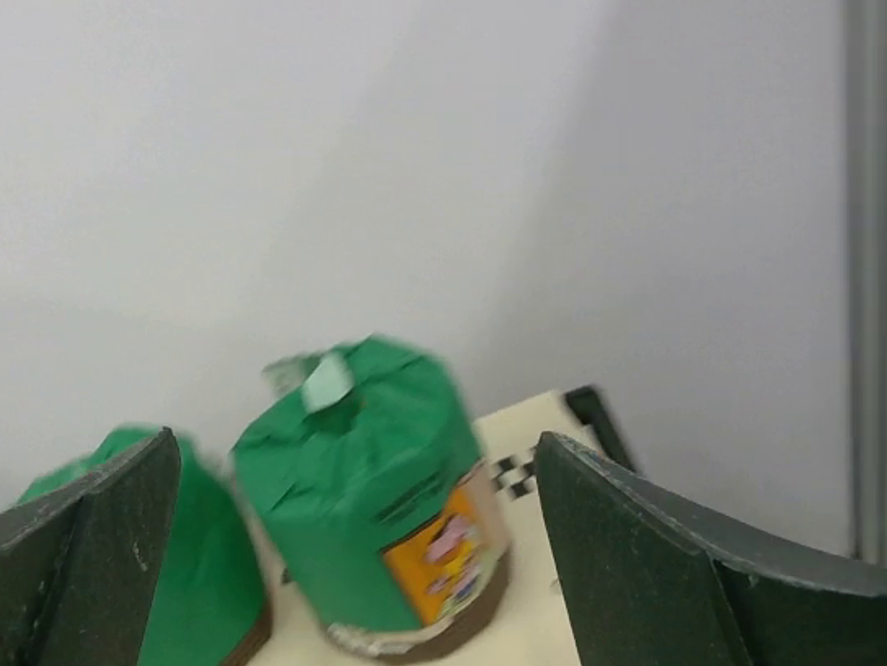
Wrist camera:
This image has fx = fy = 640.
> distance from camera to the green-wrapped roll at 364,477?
10 in
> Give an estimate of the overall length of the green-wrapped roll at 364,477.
6 in
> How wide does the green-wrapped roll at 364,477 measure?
4 in
